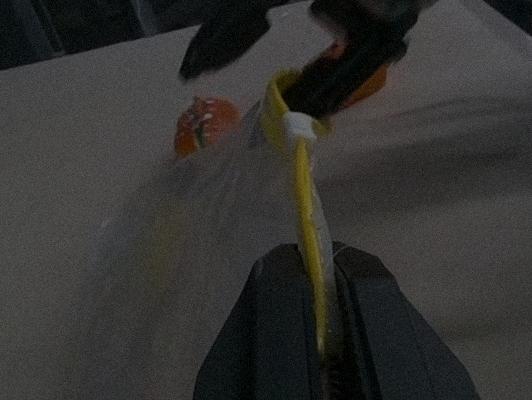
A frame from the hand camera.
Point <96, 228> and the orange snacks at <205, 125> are 92 mm apart.
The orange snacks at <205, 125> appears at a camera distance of 323 mm.
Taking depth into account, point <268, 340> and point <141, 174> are 310 mm apart.
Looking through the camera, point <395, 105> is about 362 mm away.
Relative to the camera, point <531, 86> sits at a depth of 342 mm.
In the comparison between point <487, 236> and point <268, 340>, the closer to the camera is point <268, 340>.
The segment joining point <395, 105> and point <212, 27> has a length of 171 mm.
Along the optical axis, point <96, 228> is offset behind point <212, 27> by 78 mm.
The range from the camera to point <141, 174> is 361 mm.
